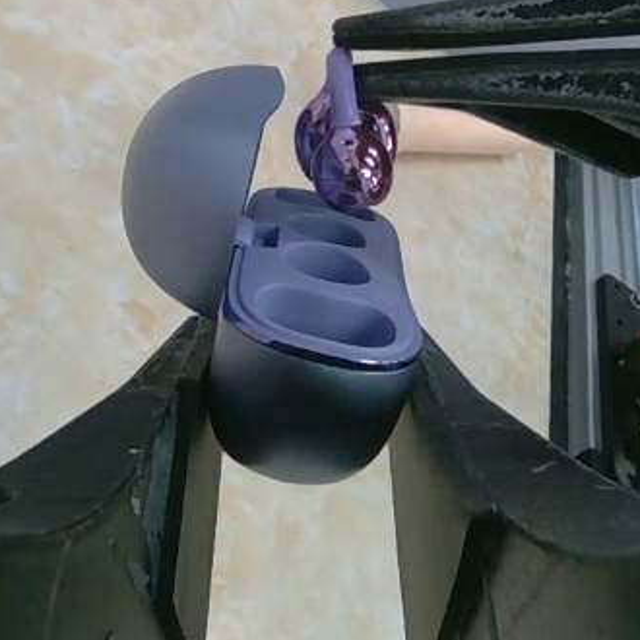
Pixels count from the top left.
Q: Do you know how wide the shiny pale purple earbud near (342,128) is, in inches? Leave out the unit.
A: 0.6
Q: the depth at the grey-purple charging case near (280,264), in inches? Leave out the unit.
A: 4.7
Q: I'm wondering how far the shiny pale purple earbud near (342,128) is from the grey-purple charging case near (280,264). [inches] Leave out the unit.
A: 1.1
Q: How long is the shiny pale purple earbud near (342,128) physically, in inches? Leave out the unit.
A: 1.0
